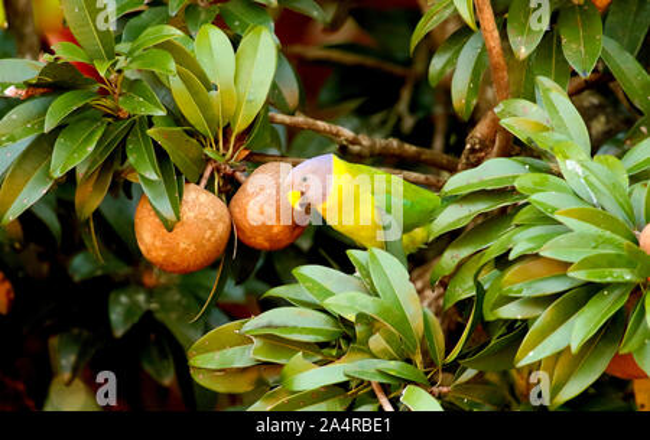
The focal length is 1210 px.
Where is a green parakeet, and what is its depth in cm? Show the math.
Position in the image: (363, 201)
Endpoints: (288, 176), (429, 222)
Size in pixels = sqrt((429 - 288)^2 + (222 - 176)^2) = 148 px
Physical size: about 10.6 cm
Depth = focal length * physical size / size in pixels = 1210 * 10.6 / 148 = 86.7 cm
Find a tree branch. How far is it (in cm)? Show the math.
Position in the image: (369, 142)
Endpoints: (269, 116), (457, 166)
Size in pixels = sqrt((457 - 269)^2 + (166 - 116)^2) = 195 px
Physical size: about 15.3 cm
Depth = focal length * physical size / size in pixels = 1210 * 15.3 / 195 = 94.9 cm
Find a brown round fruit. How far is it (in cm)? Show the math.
Position in the image: (185, 234)
Endpoints: (140, 247), (228, 217)
Size in pixels = sqrt((228 - 140)^2 + (247 - 217)^2) = 93 px
Physical size: about 6.2 cm
Depth = focal length * physical size / size in pixels = 1210 * 6.2 / 93 = 80.7 cm
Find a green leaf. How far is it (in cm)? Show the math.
Position in the image: (253, 75)
Endpoints: (240, 132), (262, 26)
Size in pixels = sqrt((262 - 240)^2 + (132 - 26)^2) = 108 px
Physical size: about 7.4 cm
Depth = focal length * physical size / size in pixels = 1210 * 7.4 / 108 = 82.9 cm
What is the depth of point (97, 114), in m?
0.81
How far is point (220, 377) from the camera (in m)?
0.81
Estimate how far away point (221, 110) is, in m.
0.82
